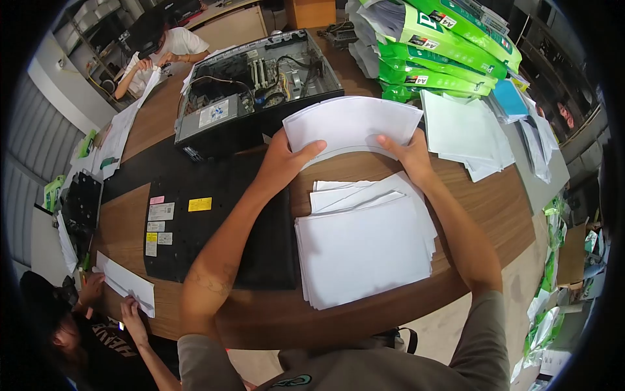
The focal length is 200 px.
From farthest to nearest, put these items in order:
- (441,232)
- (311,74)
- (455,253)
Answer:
(311,74) → (441,232) → (455,253)

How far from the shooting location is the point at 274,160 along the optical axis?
295mm

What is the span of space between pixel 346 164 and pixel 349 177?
0.089 feet

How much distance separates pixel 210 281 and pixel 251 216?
12.4cm

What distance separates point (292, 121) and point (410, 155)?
19.9 centimetres

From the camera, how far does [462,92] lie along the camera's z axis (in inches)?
14.39

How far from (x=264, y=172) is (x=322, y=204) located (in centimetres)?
12.4

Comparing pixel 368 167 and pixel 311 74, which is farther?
pixel 311 74

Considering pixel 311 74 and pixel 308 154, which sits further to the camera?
pixel 311 74

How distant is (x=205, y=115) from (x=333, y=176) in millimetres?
296

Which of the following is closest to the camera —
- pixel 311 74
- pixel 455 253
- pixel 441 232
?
pixel 455 253

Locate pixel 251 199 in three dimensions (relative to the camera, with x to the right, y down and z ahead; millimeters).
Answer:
(-90, 15, 289)

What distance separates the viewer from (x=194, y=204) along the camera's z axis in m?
0.36

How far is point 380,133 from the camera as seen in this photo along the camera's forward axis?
1.070 ft

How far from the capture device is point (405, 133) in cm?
30.3

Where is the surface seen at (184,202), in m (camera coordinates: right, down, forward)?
(-0.268, 0.026, 0.362)

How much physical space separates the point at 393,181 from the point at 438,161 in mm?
128

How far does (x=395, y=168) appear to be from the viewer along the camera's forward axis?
1.236 ft

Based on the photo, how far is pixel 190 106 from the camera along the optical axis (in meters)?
0.43

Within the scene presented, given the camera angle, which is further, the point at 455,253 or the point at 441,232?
the point at 441,232

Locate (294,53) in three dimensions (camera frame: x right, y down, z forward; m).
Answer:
(-0.056, -0.456, 0.551)

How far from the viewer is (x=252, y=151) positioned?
420mm

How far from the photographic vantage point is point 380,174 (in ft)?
1.22
